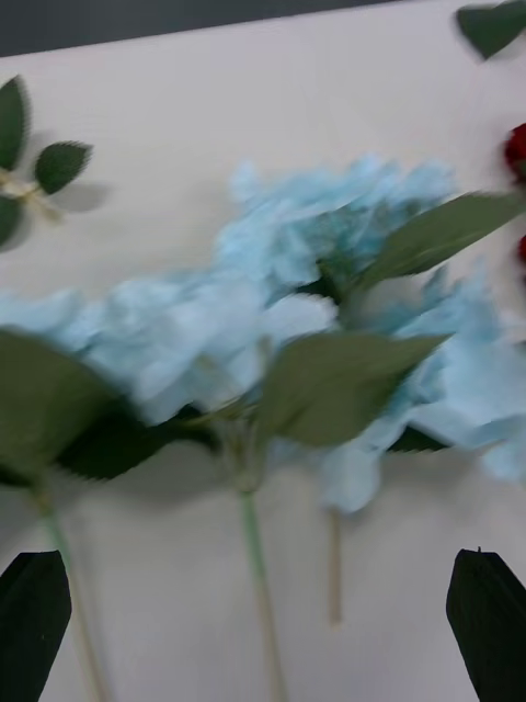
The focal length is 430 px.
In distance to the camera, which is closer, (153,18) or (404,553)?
(404,553)

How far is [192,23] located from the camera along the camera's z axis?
0.396 m

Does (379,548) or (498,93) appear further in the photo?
(498,93)

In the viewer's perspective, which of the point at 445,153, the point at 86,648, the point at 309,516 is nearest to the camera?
the point at 86,648

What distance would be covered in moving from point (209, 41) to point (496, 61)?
36.0 cm

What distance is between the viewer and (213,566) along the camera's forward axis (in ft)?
0.813

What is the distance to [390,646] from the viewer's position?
258mm

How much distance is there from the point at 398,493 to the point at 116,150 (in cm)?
32.5

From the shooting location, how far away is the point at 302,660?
9.58 inches

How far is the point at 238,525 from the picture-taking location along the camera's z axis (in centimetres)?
25.9

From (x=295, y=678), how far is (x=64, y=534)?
152 millimetres

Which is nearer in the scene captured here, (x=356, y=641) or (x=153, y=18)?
(x=356, y=641)

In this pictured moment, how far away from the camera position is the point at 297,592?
0.255m

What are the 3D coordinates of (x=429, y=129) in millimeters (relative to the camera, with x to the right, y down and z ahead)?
(172, -226, 436)

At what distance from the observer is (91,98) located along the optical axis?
33.7 centimetres

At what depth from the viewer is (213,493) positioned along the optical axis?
0.857ft

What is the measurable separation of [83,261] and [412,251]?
217 millimetres

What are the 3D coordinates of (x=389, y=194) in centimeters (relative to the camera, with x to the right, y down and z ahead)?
(8.7, -10.6, 29.0)

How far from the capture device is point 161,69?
14.43 inches

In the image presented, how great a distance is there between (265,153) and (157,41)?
14.3cm

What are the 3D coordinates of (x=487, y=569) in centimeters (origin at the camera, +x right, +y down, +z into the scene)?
(4.8, 4.6, 9.0)

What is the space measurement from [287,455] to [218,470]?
0.152 feet

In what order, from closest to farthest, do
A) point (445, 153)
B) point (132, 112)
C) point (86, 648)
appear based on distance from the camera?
point (86, 648)
point (132, 112)
point (445, 153)
